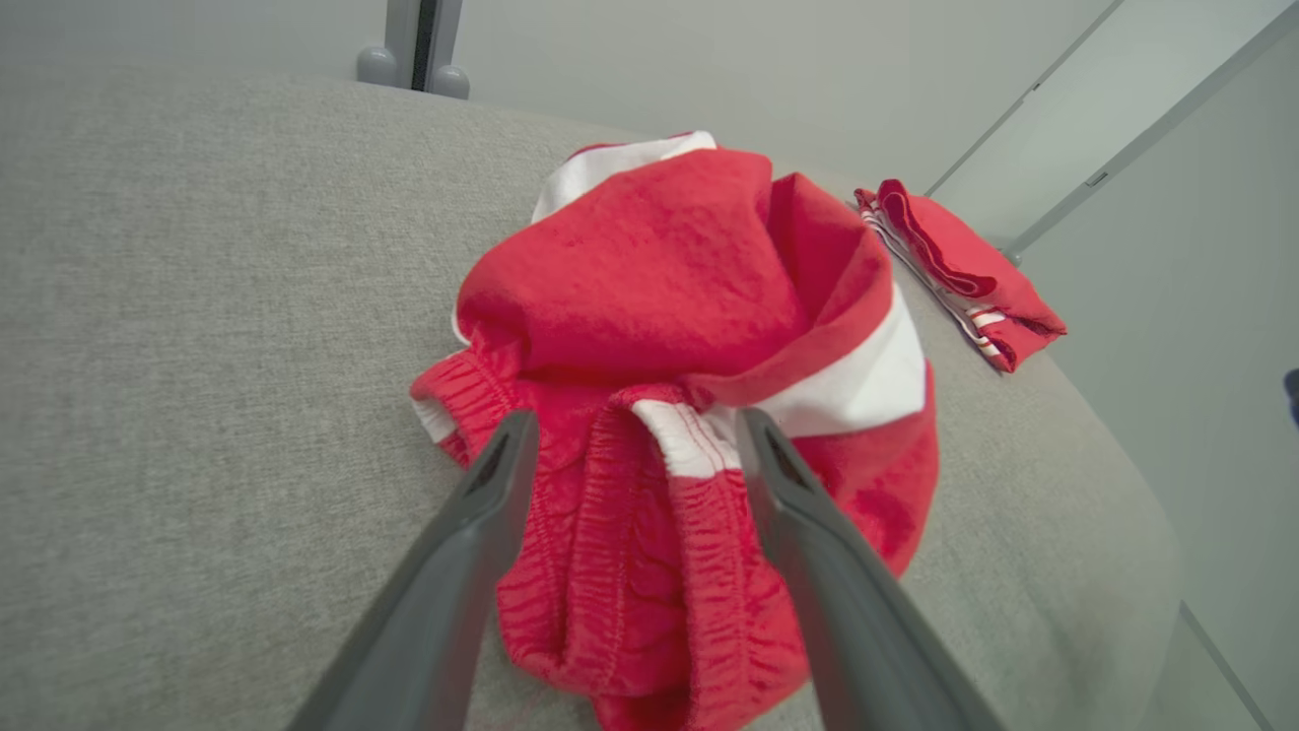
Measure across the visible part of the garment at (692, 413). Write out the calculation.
Physical size ≈ 14.4 cm
Edges: (502, 637), (858, 219)
Size in pixels = √((858 - 502)² + (637 - 219)²) = 549 px
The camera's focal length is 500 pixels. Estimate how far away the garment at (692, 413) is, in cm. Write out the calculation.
Distance = focal length × physical size / size in pixels = 500 × 14.4 / 549 = 13.1 cm
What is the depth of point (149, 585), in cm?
10.7
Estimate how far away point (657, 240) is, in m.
0.139
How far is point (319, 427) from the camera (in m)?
0.142
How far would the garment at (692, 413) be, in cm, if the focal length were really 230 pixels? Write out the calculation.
Distance = focal length × physical size / size in pixels = 230 × 14.4 / 549 = 6.0 cm
